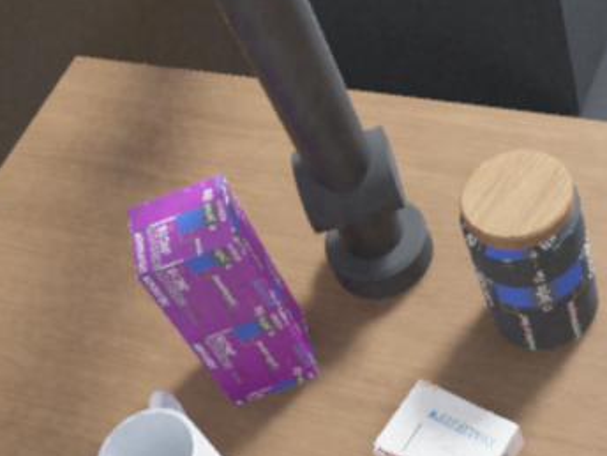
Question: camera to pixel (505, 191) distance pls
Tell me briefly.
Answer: 77.9 cm from the camera.

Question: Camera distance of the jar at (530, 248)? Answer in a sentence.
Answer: I'd estimate 76.3 cm.

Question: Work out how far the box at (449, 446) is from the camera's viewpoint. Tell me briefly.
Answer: 80.6 cm from the camera.

